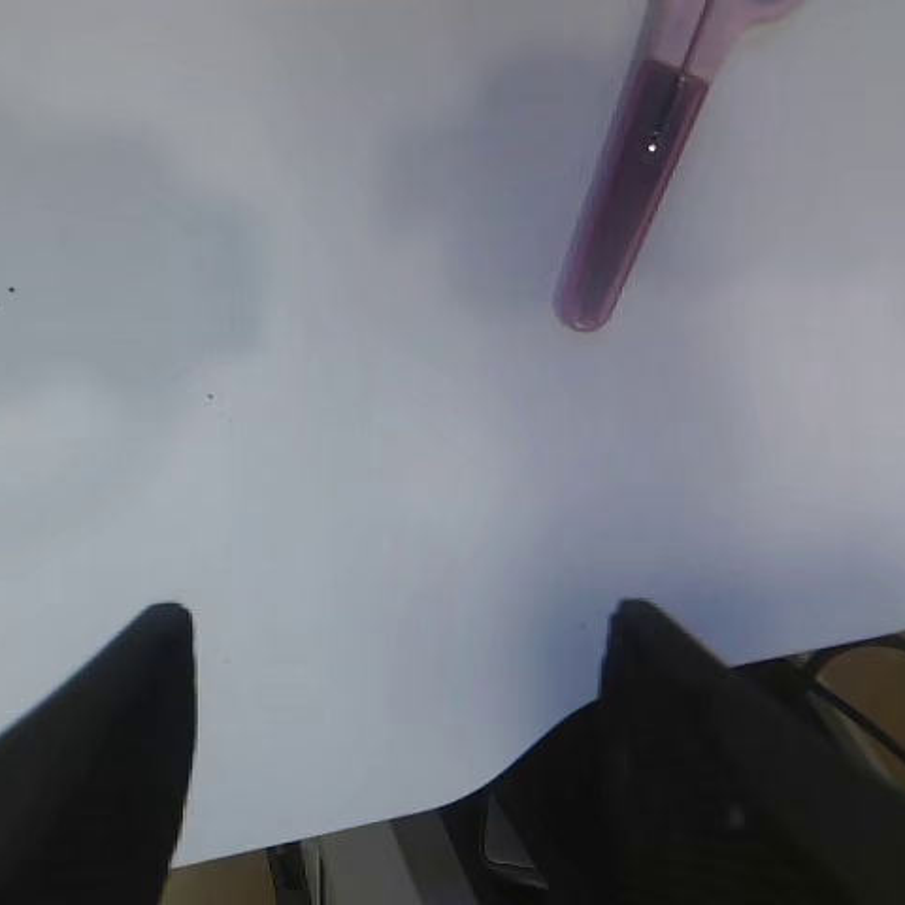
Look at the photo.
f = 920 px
planar gripper move to the pink scissors	Right by 3 inches, up by 3 inches
gripper approach distance the pink scissors	6 inches
